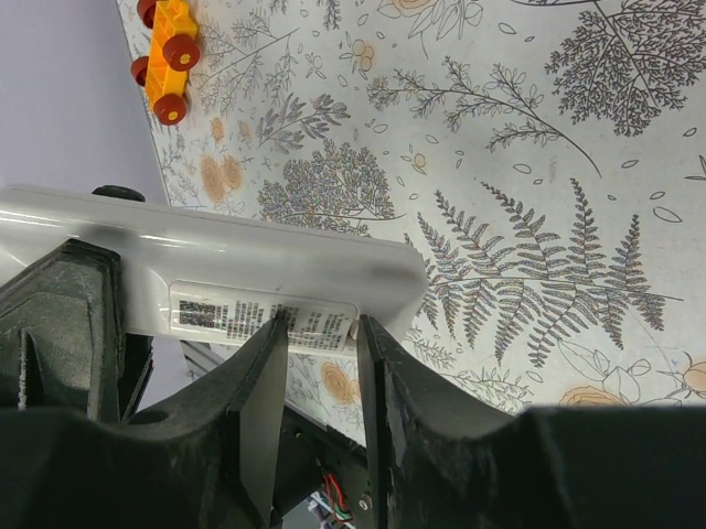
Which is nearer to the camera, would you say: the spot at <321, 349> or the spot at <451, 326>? The spot at <321, 349>.
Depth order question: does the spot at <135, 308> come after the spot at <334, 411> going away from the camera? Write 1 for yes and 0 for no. 0
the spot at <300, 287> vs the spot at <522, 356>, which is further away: The spot at <522, 356>.
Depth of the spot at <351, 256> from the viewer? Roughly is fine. Approx. 140 millimeters.
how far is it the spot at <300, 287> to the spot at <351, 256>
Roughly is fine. Approx. 17 millimeters.
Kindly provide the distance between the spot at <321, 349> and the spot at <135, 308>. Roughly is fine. Approx. 59 millimeters.
